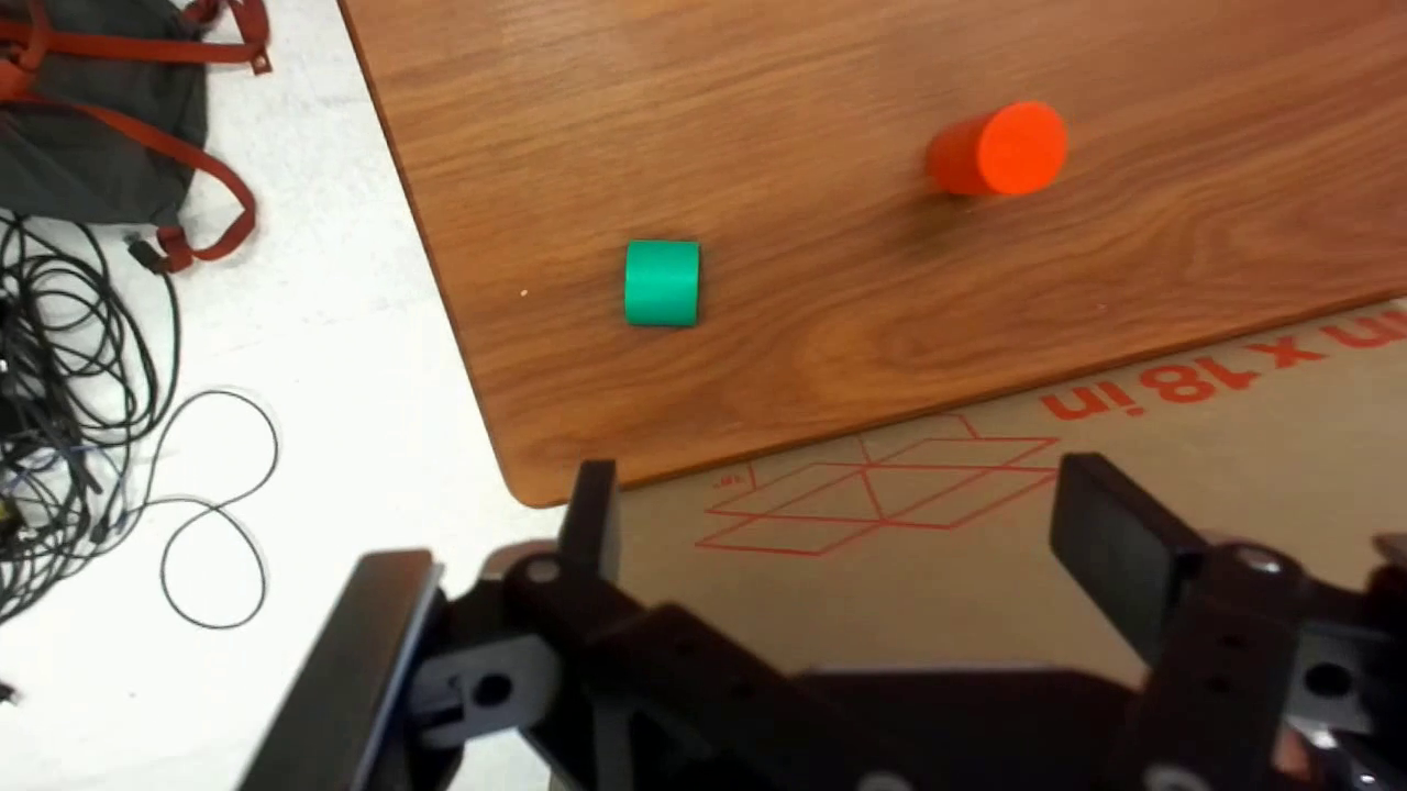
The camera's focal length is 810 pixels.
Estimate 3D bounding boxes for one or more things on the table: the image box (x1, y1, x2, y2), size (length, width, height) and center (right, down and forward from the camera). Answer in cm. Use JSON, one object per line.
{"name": "orange cylinder", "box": [927, 102, 1067, 196], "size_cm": [3.1, 2.8, 6.4], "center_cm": [10.4, -8.9, 29.8]}

